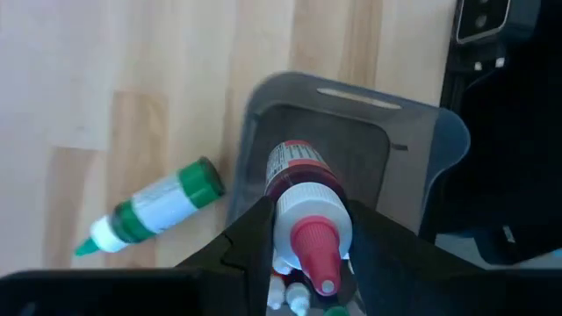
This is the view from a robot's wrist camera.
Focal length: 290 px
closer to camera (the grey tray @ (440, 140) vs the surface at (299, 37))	the grey tray @ (440, 140)
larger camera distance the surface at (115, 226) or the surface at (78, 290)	the surface at (115, 226)
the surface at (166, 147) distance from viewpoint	0.23 m
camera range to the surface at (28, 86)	0.21 m
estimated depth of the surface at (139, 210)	0.20 m
